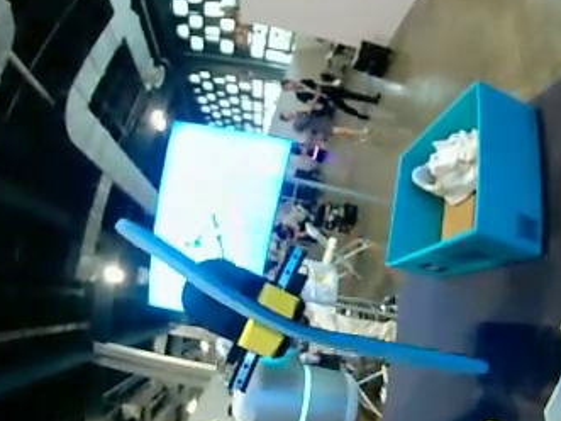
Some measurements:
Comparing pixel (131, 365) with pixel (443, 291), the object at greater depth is pixel (131, 365).
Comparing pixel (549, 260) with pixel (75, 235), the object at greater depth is pixel (75, 235).
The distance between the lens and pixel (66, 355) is 5.18 m.
